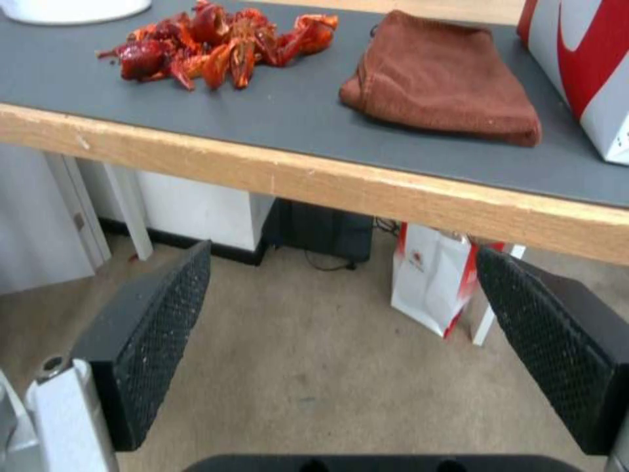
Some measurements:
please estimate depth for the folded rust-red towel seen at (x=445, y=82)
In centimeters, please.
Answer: 27.0 cm
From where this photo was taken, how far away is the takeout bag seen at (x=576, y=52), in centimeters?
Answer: 25.0 cm
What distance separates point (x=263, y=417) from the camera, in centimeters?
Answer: 89.4 cm
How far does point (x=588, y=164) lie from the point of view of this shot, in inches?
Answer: 8.4 in
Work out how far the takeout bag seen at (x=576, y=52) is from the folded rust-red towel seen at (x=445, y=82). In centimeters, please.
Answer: 9.9 cm
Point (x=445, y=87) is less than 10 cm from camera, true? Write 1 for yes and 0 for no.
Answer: 0
